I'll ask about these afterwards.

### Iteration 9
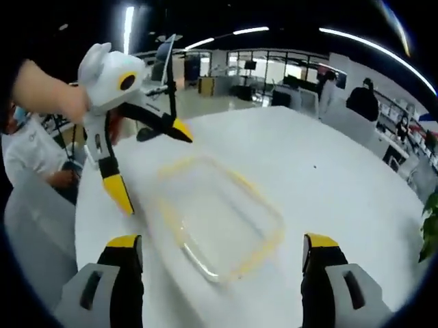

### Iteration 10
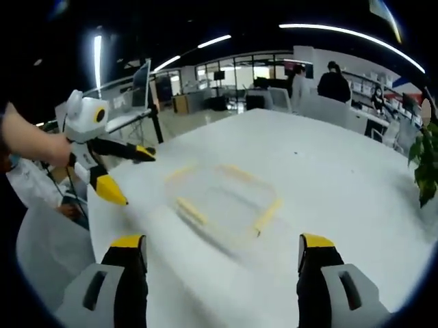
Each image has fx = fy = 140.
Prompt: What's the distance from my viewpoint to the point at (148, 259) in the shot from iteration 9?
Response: 160 mm.

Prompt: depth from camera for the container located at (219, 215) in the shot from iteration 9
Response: 232 mm.

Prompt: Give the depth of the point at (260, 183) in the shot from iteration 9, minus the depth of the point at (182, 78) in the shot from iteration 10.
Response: -4680 mm.

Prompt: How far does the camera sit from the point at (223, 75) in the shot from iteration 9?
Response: 4477 mm.

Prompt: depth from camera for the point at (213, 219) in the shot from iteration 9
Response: 225 mm.

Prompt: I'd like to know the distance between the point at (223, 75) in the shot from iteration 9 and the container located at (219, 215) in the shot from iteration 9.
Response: 5491 mm.

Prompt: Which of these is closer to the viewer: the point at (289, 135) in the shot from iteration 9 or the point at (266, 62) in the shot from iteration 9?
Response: The point at (289, 135) in the shot from iteration 9.

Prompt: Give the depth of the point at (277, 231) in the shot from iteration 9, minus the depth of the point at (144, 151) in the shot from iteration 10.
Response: -61 mm.

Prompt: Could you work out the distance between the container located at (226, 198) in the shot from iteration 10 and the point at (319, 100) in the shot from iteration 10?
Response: 1251 mm.

